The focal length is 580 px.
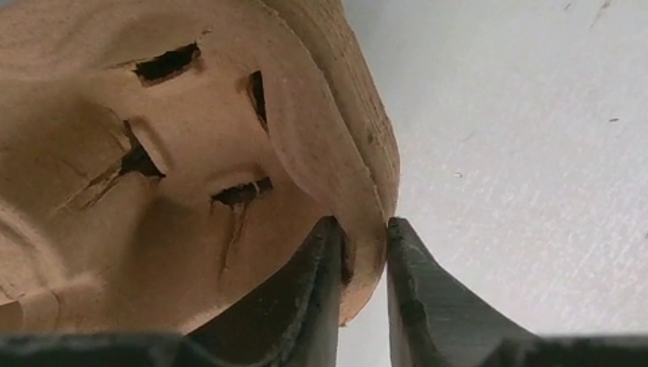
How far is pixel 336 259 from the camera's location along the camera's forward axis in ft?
0.390

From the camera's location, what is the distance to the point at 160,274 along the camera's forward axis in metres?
0.177

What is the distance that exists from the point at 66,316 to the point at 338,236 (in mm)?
83

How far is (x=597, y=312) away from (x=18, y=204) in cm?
22.7

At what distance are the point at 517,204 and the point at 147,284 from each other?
5.56 inches

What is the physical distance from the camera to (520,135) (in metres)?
0.213

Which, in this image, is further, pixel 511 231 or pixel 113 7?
pixel 511 231

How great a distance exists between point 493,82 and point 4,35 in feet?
0.493

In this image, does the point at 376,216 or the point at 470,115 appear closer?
the point at 376,216

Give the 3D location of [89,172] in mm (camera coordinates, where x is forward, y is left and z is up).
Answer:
(169, 66, 3)

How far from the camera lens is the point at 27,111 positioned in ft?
0.506

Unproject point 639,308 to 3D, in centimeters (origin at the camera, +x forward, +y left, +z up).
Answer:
(24.6, -13.9, -5.5)

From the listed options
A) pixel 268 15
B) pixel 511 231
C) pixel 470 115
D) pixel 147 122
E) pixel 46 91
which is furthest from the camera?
pixel 511 231

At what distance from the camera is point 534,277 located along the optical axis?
9.62 inches

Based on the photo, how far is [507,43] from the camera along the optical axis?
19.7cm

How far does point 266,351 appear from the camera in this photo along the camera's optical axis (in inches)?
2.79

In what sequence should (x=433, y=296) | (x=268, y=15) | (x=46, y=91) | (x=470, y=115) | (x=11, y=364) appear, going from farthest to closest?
(x=470, y=115)
(x=46, y=91)
(x=268, y=15)
(x=433, y=296)
(x=11, y=364)

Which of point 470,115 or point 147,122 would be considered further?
point 470,115

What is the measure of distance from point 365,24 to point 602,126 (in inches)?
3.76

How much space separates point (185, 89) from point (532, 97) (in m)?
0.121

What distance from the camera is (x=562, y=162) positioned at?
21.6cm

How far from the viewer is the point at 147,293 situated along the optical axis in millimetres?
173

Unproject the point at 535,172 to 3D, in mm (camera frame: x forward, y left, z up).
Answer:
(220, -82, 4)
